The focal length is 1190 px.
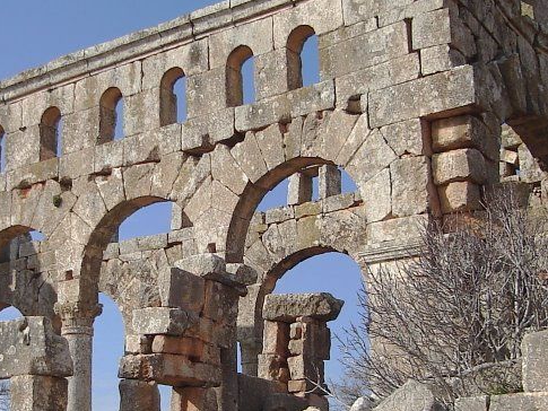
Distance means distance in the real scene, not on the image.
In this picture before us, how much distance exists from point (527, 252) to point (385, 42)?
4131 mm

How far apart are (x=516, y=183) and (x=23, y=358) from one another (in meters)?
7.36

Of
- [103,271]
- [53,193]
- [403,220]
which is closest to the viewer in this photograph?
[403,220]

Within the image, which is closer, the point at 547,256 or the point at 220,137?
the point at 547,256

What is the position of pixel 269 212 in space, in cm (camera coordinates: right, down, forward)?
(-8, 12, 1992)

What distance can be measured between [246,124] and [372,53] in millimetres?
1885

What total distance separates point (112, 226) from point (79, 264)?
72cm

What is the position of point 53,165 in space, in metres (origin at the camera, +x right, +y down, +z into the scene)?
(-3.23, -0.59, 17.22)

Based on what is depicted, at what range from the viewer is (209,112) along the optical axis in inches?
621

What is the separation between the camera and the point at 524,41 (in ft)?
54.7

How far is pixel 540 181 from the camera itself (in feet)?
56.7

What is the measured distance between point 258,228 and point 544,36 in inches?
220

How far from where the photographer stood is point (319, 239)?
1893 cm

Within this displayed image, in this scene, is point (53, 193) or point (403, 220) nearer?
point (403, 220)

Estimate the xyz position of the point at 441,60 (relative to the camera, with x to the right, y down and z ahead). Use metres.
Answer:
(1.92, -1.67, 13.98)

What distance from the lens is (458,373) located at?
10.3m

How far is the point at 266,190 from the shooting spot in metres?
15.4

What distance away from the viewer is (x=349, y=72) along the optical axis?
14.7 meters

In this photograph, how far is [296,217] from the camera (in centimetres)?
1951

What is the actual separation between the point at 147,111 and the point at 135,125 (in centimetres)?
28

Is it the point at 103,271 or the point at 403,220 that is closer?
the point at 403,220

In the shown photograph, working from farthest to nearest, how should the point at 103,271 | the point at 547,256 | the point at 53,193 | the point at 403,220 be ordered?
1. the point at 103,271
2. the point at 53,193
3. the point at 403,220
4. the point at 547,256

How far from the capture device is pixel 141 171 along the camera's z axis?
1631 centimetres
